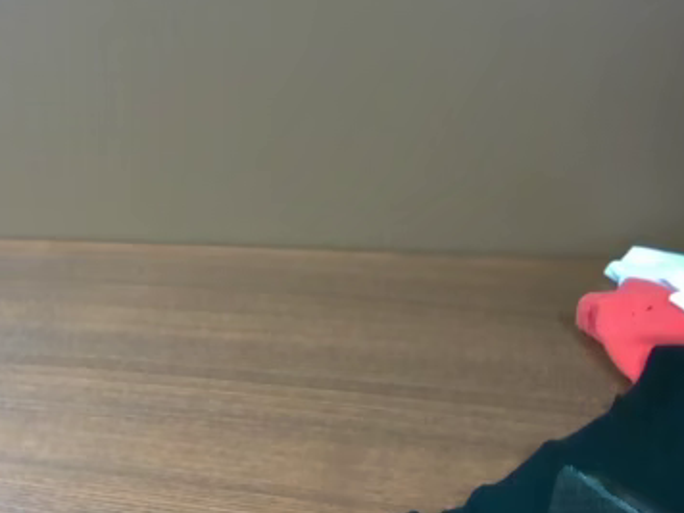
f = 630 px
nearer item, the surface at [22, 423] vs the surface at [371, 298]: The surface at [22, 423]
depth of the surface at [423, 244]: 63.3 cm
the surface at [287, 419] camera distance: 39.6 cm
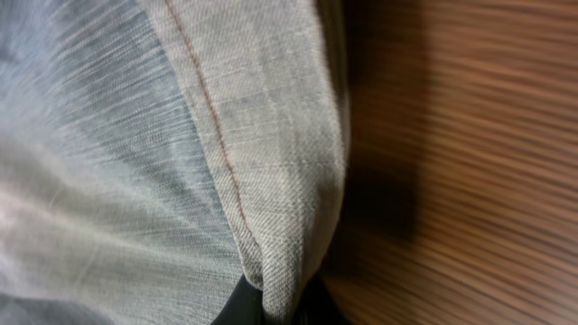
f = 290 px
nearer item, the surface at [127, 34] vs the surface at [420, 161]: The surface at [420, 161]
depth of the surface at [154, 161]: 10.6 cm
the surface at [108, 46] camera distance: 10.3 cm
